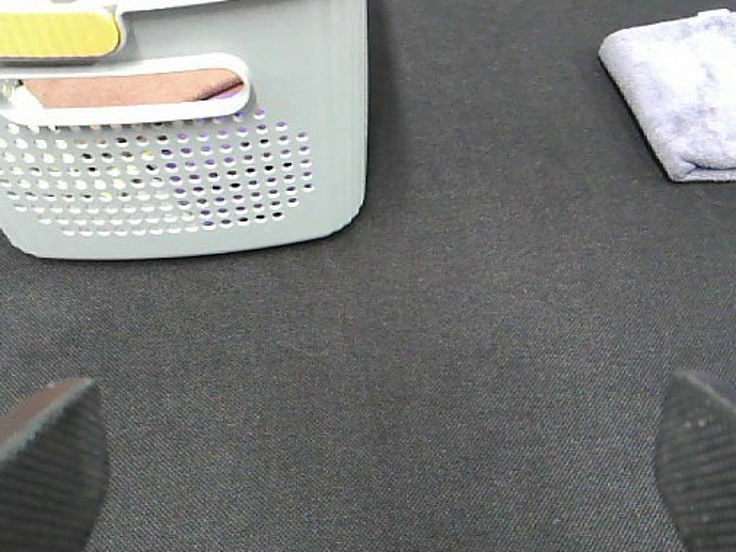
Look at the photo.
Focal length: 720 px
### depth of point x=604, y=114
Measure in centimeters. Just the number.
48.3

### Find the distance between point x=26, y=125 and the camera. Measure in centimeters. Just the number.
32.6

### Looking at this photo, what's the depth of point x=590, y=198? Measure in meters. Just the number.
0.438

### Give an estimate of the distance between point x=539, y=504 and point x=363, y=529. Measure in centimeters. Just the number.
8.0

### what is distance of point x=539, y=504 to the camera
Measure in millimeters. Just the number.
331

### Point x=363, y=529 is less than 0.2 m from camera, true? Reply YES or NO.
NO.

